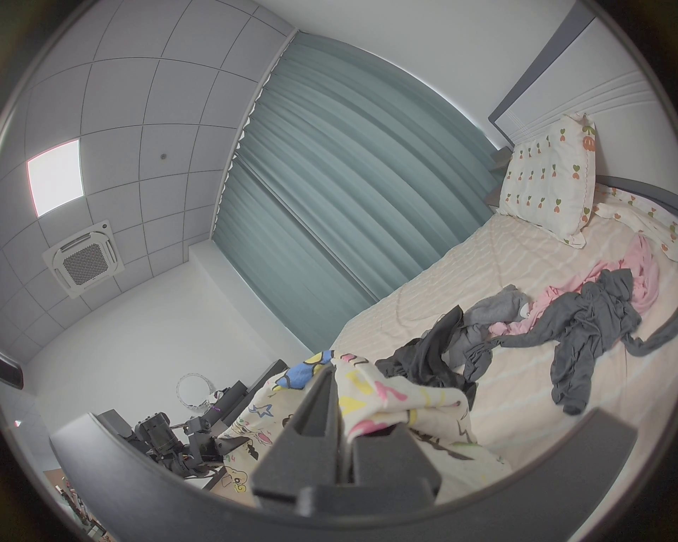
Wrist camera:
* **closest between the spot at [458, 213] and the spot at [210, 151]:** the spot at [458, 213]
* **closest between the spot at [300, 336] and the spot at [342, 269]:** the spot at [342, 269]
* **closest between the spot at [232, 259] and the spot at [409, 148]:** the spot at [409, 148]
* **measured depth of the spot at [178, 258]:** 2.5 m
